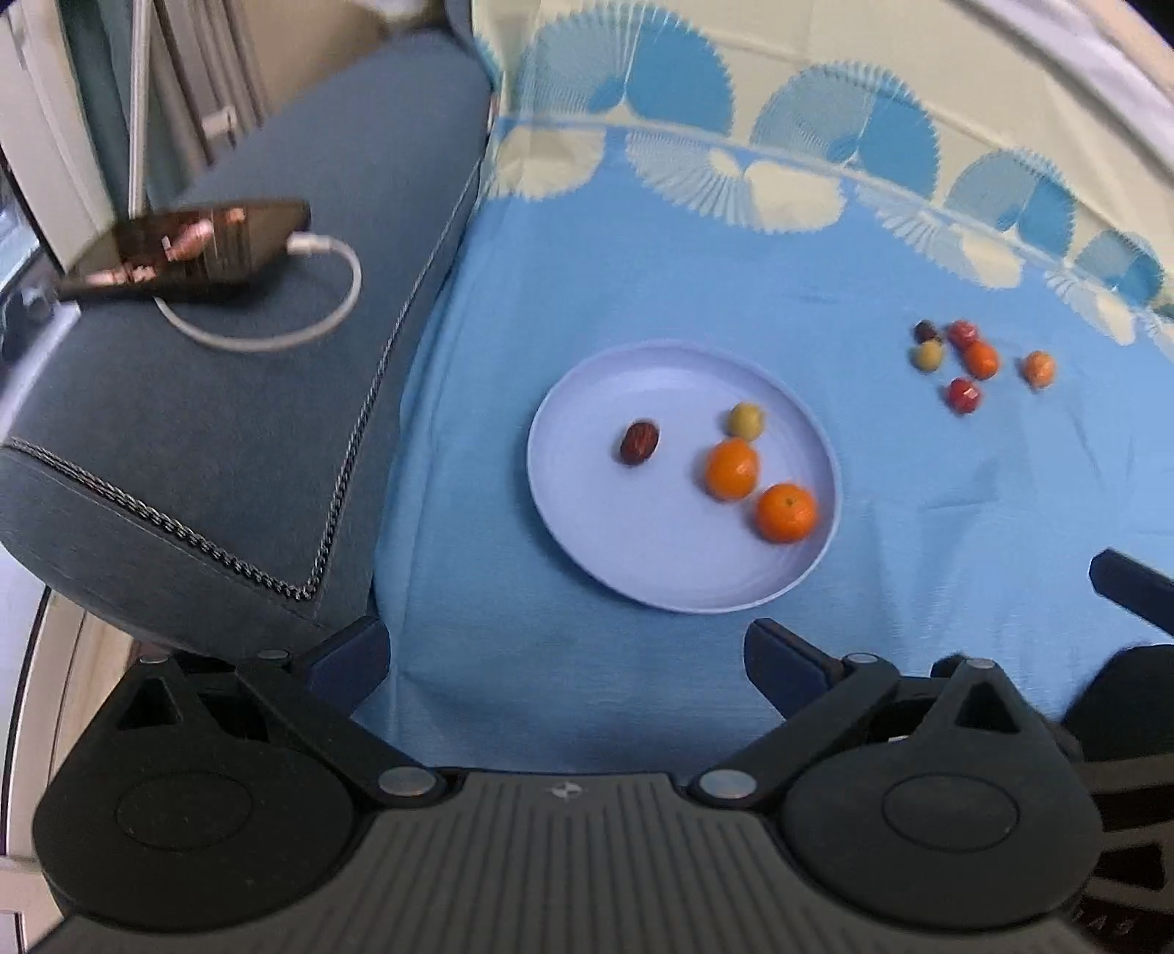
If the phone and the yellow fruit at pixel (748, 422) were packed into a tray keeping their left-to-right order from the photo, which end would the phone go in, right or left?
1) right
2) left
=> 2) left
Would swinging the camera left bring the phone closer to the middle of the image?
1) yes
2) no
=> 1) yes
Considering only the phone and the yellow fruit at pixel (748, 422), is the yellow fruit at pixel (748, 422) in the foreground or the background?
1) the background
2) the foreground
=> 1) the background
